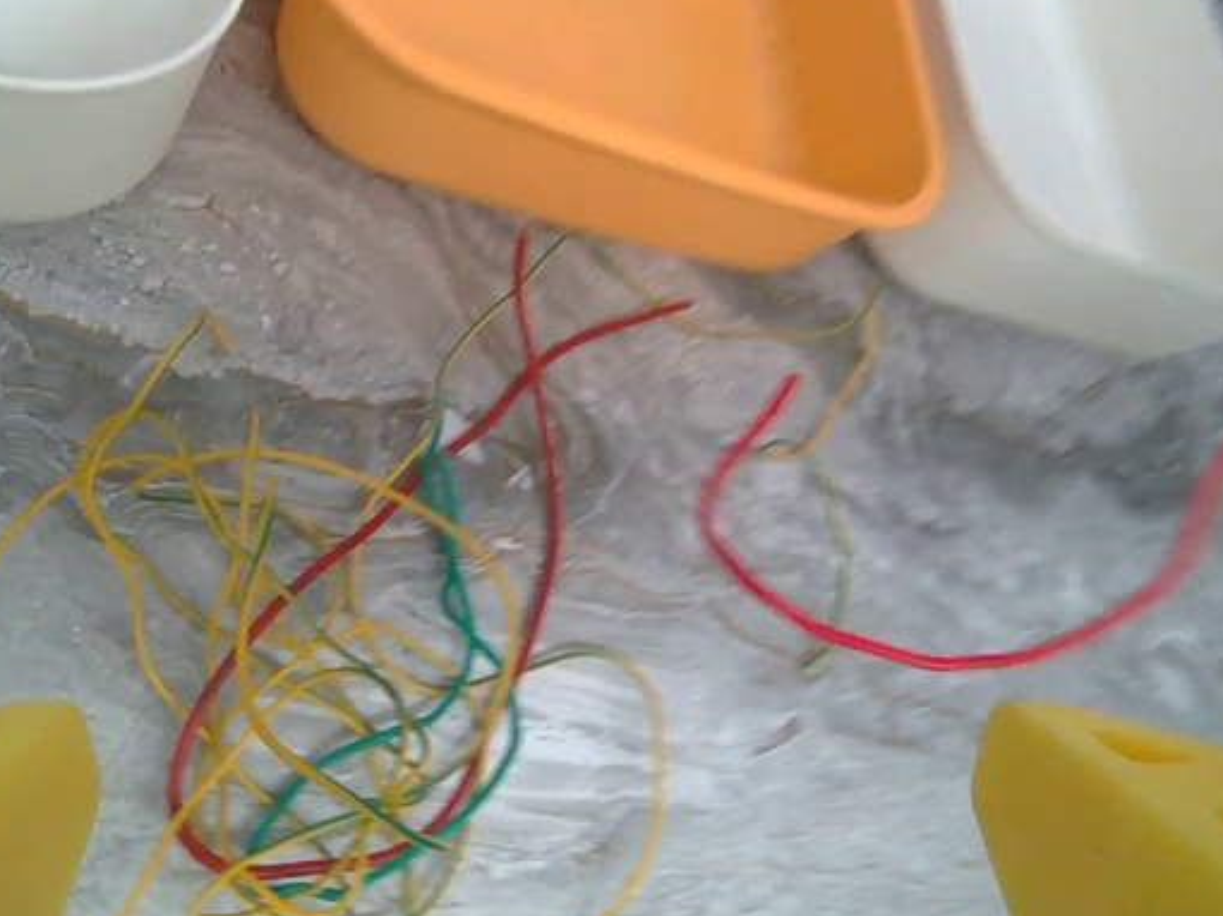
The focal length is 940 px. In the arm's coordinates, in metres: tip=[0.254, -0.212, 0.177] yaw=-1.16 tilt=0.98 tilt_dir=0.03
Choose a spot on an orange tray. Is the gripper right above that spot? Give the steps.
Orange tray: at (581, 41)
Where the gripper would land: (202, 801)
Gap right in the picture ≈ 0.106 m
Gap up in the picture ≈ 0.281 m
Picture right, in the arm's axes = (cos(yaw), sin(yaw)) = (cos(-1.16), sin(-1.16)) = (0.399, -0.917)
Picture up, in the arm's axes = (-sin(yaw), cos(yaw)) = (0.917, 0.399)
Move = gap right · picture right + gap up · picture up = 0.106 · (0.399, -0.917) + 0.281 · (0.917, 0.399) = (0.300, 0.015) m
New position = tip + move = (0.254, -0.212) + (0.300, 0.015) = (0.554, -0.197) m
Length of the move = √(0.300² + 0.015²) = 0.300 m
Lined up (within 0.02 m)? 0.300 ≥ 0.02, so no
